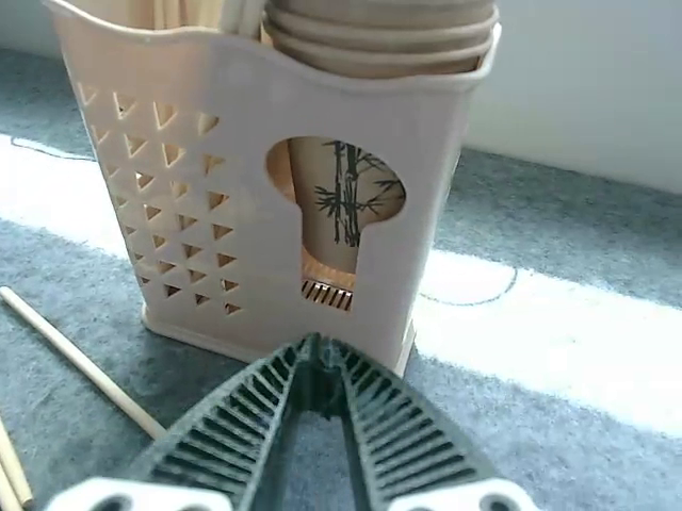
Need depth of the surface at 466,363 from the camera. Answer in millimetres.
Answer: 252
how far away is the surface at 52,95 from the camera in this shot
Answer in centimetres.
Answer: 43.9
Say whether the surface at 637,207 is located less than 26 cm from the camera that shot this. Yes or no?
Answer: no
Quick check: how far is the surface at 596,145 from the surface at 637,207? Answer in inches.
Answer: 2.5
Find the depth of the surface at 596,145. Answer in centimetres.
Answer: 41.2
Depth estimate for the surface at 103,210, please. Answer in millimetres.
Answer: 321
